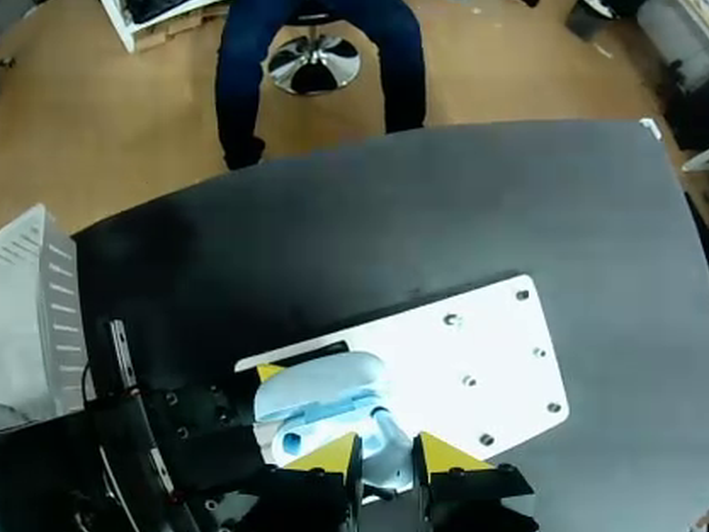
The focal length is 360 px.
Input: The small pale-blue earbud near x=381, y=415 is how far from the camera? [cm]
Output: about 11.1 centimetres
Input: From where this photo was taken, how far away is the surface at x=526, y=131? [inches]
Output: about 15.3 inches
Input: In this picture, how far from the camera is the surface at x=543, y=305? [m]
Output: about 0.335 metres
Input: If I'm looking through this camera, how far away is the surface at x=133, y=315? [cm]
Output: about 31.5 centimetres
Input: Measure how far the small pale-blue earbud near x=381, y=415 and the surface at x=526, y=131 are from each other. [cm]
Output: about 40.5 centimetres
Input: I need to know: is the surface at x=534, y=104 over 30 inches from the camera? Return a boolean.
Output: true
